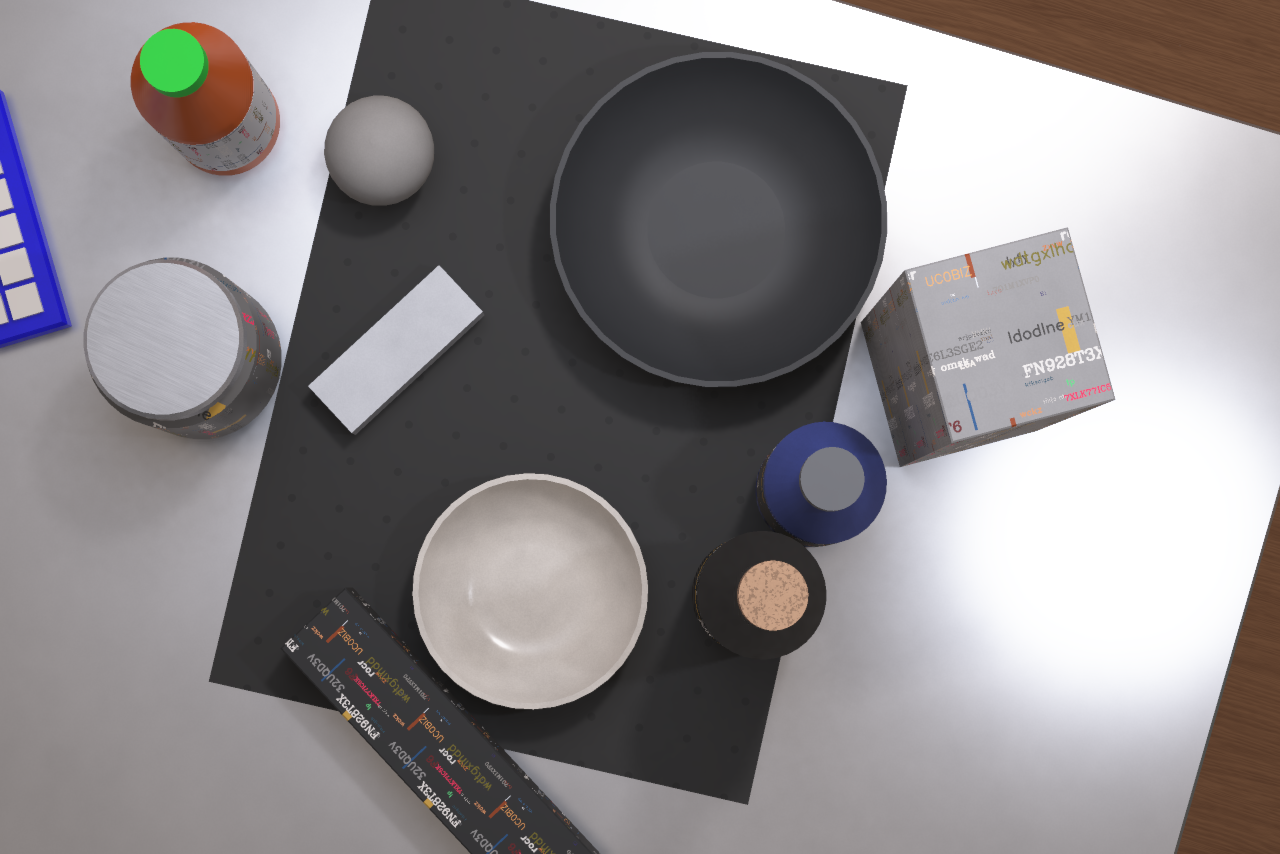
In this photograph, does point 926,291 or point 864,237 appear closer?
point 926,291

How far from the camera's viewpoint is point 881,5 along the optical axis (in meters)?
2.131

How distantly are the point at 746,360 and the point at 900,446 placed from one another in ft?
0.298

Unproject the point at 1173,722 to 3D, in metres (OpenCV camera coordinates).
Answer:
(0.278, 0.154, 1.288)

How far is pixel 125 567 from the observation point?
129.3 cm

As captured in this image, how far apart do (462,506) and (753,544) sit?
0.191 metres

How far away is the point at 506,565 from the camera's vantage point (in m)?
1.289

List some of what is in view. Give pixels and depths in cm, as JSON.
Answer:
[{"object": "ball", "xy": [379, 150], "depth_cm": 125.1}, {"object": "bottle", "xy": [205, 98], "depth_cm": 118.1}]

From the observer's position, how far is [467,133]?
1.308 m

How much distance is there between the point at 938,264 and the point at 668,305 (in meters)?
0.240

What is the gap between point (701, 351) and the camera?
4.205 feet

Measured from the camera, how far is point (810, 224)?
51.12 inches

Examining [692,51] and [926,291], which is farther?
[692,51]

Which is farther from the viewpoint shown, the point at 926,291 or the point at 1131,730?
the point at 1131,730

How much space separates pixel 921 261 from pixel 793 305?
7.4cm

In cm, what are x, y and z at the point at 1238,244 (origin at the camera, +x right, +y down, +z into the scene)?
(31.6, -9.6, 130.5)

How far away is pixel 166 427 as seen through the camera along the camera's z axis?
1204 millimetres

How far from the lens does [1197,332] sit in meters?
1.302
